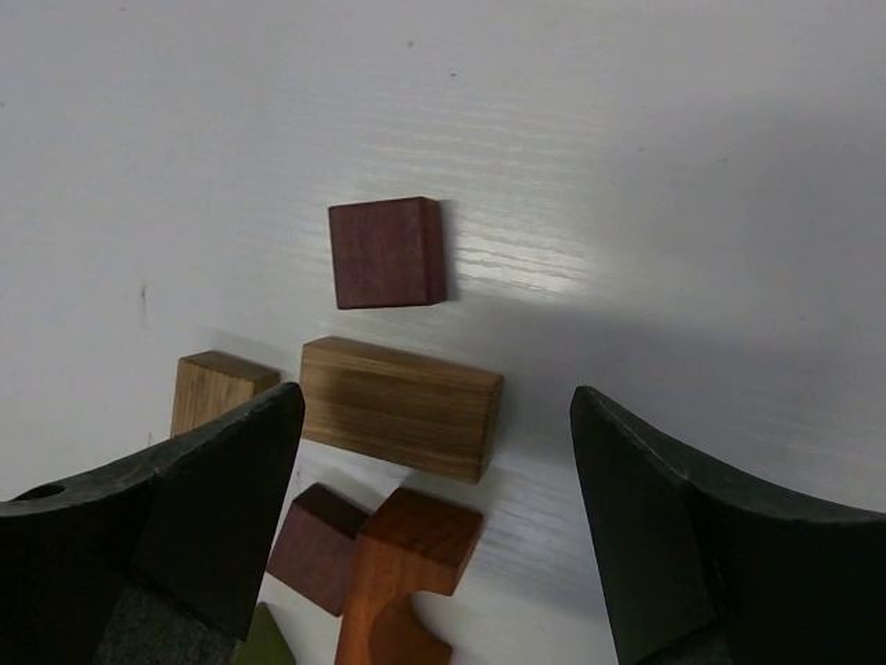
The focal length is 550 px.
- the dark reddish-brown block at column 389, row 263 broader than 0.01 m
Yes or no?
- Yes.
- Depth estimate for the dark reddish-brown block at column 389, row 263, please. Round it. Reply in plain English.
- Its depth is about 0.15 m.
